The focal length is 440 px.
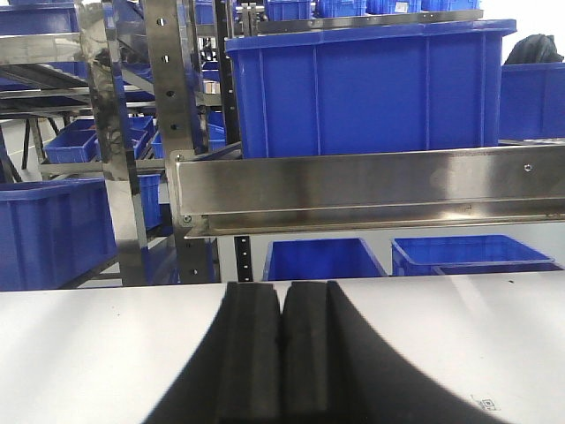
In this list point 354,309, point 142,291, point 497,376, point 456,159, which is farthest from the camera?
point 142,291

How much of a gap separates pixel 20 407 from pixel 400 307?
0.42 meters

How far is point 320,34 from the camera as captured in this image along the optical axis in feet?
1.76

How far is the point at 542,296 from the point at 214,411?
0.61m

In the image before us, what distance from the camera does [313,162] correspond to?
1.802 feet

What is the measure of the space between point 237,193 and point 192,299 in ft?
0.49

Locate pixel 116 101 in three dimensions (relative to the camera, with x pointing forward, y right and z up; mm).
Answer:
(626, -235, 138)

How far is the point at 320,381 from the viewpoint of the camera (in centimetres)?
7.8

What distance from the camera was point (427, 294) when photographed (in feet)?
1.89

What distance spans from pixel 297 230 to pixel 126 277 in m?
0.31

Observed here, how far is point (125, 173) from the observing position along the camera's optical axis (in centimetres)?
66.0

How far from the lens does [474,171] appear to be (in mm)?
551

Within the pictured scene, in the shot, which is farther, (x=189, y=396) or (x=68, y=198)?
(x=68, y=198)

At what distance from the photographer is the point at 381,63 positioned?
1.762ft

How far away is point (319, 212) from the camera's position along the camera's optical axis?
0.58m

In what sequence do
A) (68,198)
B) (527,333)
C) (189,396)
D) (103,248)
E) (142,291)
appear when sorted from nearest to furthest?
(189,396) < (527,333) < (142,291) < (68,198) < (103,248)

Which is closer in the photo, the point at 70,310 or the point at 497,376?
the point at 497,376

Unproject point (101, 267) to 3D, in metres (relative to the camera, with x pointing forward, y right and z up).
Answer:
(0.899, -0.368, -0.142)

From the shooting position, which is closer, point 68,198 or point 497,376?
point 497,376

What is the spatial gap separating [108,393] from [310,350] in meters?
0.41

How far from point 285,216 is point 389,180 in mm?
142

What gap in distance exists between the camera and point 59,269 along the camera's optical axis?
2.422ft

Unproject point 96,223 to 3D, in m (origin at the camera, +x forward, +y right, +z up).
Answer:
(0.873, -0.367, -0.052)
